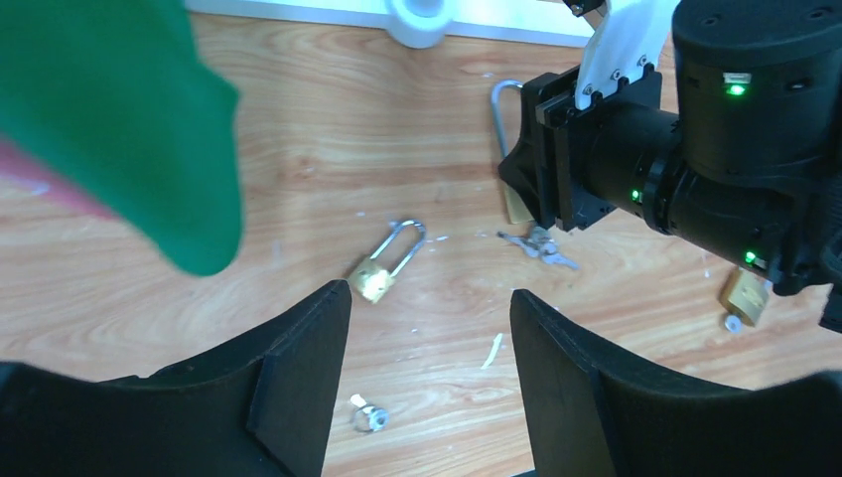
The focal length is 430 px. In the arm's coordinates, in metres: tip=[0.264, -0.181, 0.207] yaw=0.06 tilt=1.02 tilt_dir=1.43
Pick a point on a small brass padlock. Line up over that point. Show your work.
Small brass padlock: pixel (377, 273)
Where the gripper would land: (351, 292)
Gap right in the image ≈ 0.018 m
Gap up in the image ≈ 0.015 m
Image right, in the arm's axes = (cos(yaw), sin(yaw)) = (cos(0.06), sin(0.06)) = (0.998, 0.060)
Image up, in the arm's axes = (-sin(yaw), cos(yaw)) = (-0.060, 0.998)
Move = gap right × image right + gap up × image up = 0.018 × (0.998, 0.060) + 0.015 × (-0.060, 0.998) = (0.017, 0.016) m
New position = tip + move = (0.264, -0.181) + (0.017, 0.016) = (0.281, -0.165) m
Length of the move = √(0.017² + 0.016²) = 0.023 m
Lined up to begin with (within 0.02 m)? 0.023 ≥ 0.02, so no
